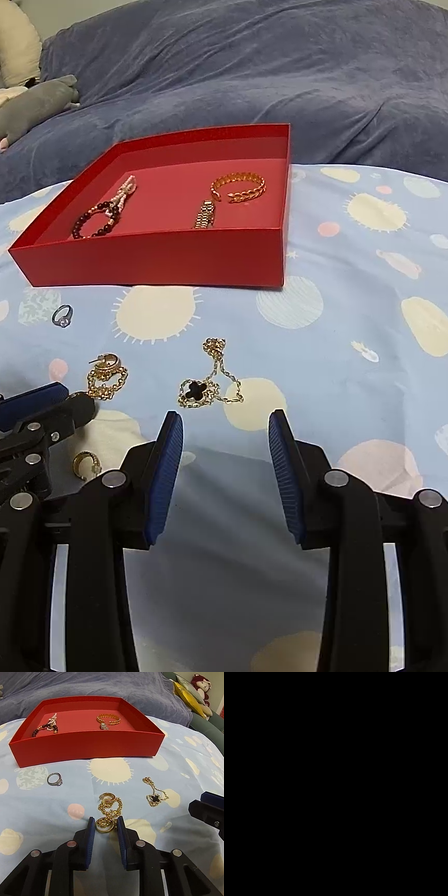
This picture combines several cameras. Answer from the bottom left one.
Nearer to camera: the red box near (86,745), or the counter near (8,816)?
counter

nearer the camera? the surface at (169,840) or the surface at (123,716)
surface at (169,840)

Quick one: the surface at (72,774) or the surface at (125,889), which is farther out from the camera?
surface at (72,774)

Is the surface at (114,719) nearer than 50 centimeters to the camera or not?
Yep

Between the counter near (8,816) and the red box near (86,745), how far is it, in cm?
14.0

